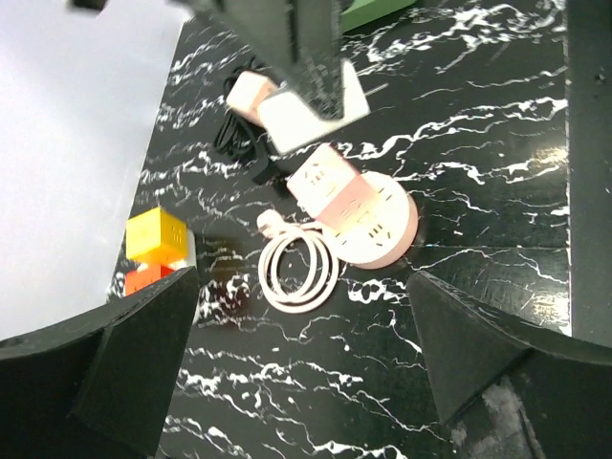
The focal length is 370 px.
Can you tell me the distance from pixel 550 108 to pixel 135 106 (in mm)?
706

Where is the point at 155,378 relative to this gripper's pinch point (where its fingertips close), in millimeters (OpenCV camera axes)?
(-43, 24, -40)

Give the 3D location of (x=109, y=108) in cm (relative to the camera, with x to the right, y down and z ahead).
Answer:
(-37.2, -23.4, 69.5)

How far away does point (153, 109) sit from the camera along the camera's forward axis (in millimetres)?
773

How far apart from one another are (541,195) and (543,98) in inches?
3.92

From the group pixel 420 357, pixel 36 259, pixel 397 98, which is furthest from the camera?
pixel 36 259

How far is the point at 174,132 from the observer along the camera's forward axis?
71.4 centimetres

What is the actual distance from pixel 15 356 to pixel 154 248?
1.501 feet

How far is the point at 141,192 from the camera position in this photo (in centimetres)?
72.0

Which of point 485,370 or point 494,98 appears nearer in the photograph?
point 485,370

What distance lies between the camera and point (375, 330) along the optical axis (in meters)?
0.382

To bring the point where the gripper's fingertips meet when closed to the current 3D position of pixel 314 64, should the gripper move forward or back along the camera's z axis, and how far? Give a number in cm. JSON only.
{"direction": "forward", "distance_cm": 3.9}

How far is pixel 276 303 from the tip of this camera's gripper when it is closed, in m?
0.313

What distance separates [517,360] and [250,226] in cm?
46.8

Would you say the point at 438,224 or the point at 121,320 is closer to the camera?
the point at 121,320

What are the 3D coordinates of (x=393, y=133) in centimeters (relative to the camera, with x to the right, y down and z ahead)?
(10.1, -11.7, 43.6)

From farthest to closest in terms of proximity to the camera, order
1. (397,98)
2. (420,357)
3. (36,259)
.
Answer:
(36,259), (397,98), (420,357)

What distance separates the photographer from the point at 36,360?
0.201 feet

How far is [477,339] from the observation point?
93mm

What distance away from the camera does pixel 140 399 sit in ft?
0.327

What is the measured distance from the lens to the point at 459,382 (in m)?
0.103

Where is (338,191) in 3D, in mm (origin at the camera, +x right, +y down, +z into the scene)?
(29, -38, 348)

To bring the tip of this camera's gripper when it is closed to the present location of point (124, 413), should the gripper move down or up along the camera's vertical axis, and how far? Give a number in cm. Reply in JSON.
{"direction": "down", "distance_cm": 2.5}

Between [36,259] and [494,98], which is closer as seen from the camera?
[494,98]

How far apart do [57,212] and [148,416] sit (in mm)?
642

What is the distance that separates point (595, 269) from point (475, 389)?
278mm

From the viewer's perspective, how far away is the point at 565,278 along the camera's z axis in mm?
304
